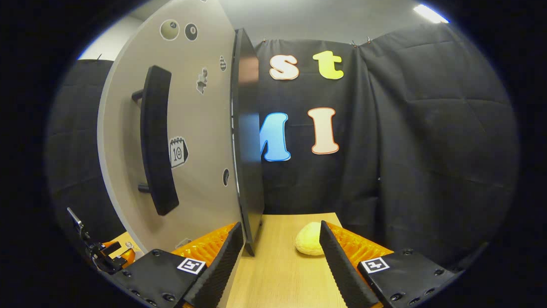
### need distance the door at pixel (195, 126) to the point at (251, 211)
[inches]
12.9 inches

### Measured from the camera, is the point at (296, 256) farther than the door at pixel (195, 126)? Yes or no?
Yes

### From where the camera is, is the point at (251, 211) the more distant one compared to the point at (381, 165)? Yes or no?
No

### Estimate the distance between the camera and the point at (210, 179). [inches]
9.9 inches

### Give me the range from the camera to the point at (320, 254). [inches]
16.0 inches

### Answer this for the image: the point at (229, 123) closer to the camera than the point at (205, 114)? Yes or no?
No

